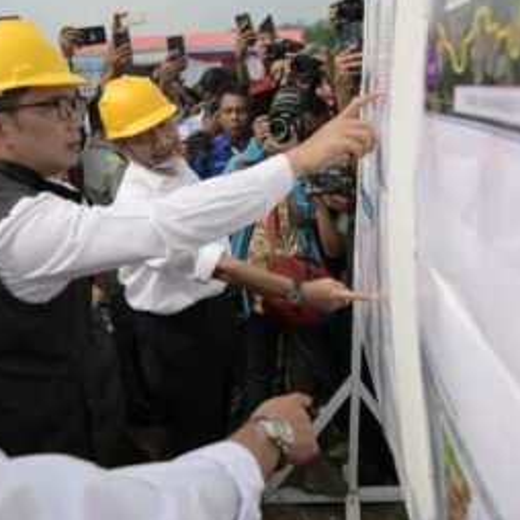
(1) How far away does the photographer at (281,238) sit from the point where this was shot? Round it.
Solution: 269 centimeters or so.
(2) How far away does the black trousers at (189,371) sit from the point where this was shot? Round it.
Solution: 248 centimeters or so.
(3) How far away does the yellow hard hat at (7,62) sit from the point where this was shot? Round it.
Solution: 180 centimeters or so.
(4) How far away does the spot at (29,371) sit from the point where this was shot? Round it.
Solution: 182 centimeters or so.
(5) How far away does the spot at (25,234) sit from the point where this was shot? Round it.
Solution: 162 centimeters or so.
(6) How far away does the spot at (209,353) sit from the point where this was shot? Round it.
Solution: 249 centimeters or so.
